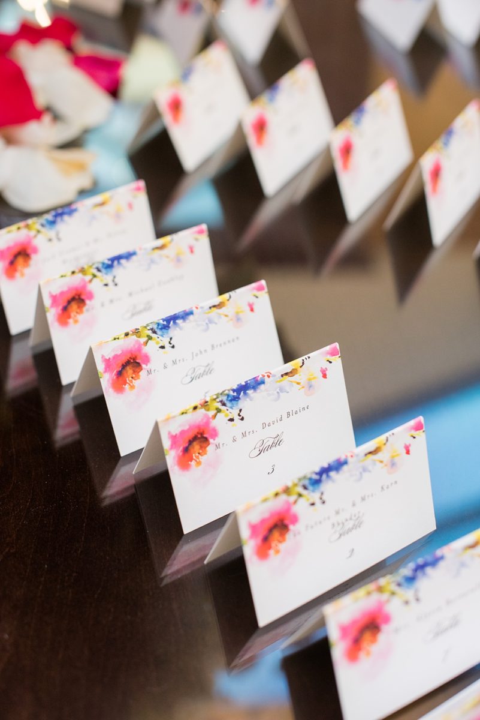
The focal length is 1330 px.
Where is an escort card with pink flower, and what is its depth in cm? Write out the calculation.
Position in the image: (332, 518)
Endpoints: (250, 576), (426, 456)
Apparent span = sqrt((426 - 250)^2 + (576 - 456)^2) = 213 px
Physical span ≈ 8.7 cm
Distance from the camera = focal length * physical span / apparent span = 1330 * 8.7 / 213 = 54.3 cm
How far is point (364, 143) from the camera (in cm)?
78.9
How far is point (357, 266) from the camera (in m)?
0.76
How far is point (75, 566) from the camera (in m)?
0.57
